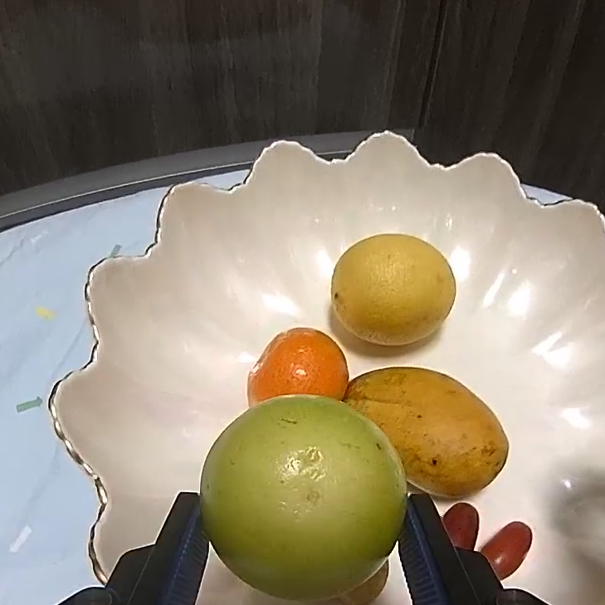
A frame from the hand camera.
[request] Should a gripper that must stay clear of the lemon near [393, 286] avoid moving right from the large green round fruit near [301, 480], as seen by the camera?
[reply] Yes
[request] Suppose the lens is sharp at the distance of the large green round fruit near [301, 480]. Is the tangerine near [301, 361] blurry from being behind the focus or in front of the focus?
[reply] Behind the focus
[request] Which arrow key, left or right, moves a cursor on this image from the tangerine near [301, 361] toward the lemon?
[reply] Right
[request] With depth measured from the camera, does `depth(the large green round fruit near [301, 480]) < depth(the lemon)` hold?
[reply] Yes
[request] With y measured upward from the image's bottom edge, is the y of the large green round fruit near [301, 480] less than the y of the lemon?
[reply] Yes
